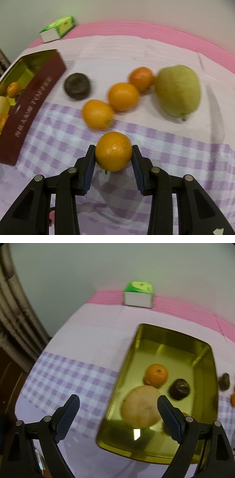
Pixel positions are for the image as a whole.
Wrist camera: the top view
Question: To grasp the small round orange mandarin at x=113, y=151, what opening width is needed? (Unit: centimeters)
Answer: 3.5 centimeters

Question: The large green pear at x=178, y=90 — depth? (Unit: centimeters)
Answer: 10.4 centimeters

